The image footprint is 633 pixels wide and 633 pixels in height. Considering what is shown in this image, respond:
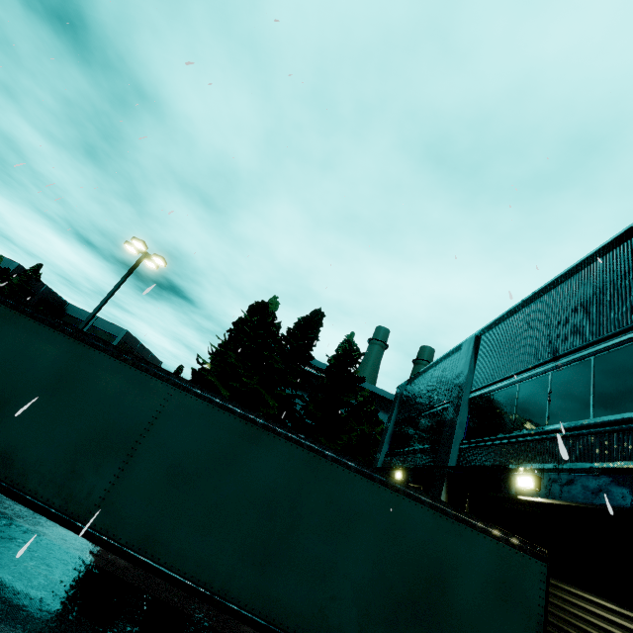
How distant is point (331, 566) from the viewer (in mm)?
4809

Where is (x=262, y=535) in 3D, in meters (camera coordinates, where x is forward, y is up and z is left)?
(4.88, -3.38, 0.83)

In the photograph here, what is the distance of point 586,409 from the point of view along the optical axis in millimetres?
6328

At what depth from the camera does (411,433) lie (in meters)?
15.1

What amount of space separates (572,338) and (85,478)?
10.0 m

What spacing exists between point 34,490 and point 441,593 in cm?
639

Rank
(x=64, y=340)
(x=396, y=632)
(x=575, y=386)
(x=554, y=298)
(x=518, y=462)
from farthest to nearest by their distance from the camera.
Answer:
(x=554, y=298)
(x=518, y=462)
(x=575, y=386)
(x=64, y=340)
(x=396, y=632)

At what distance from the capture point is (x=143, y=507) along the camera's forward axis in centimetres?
487

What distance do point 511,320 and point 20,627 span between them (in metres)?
12.6

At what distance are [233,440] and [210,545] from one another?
1485mm

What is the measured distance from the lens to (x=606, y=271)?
23.6ft

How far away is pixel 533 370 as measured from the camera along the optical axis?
323 inches

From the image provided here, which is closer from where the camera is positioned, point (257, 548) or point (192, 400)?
point (257, 548)

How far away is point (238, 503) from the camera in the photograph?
198 inches

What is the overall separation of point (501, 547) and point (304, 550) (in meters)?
3.23

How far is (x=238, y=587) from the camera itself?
4586 millimetres

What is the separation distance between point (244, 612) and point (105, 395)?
13.1 feet

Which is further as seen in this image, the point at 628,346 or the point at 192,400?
the point at 628,346

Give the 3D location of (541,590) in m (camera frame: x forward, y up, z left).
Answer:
(4.96, -4.30, -3.53)

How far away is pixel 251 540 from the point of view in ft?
15.9

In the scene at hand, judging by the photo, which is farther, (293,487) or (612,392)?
(612,392)

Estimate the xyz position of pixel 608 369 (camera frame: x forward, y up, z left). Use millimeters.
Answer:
(6219, -1040, -5743)

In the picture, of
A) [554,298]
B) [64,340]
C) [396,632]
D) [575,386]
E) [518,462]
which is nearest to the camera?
[396,632]
